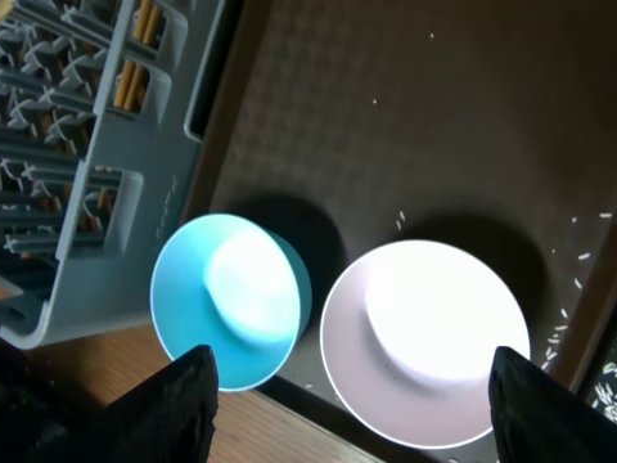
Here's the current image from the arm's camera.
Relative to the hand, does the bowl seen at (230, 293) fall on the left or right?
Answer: left
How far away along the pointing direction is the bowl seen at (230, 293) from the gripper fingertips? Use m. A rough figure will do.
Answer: 0.21
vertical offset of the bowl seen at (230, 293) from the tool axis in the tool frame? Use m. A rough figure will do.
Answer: down 0.11
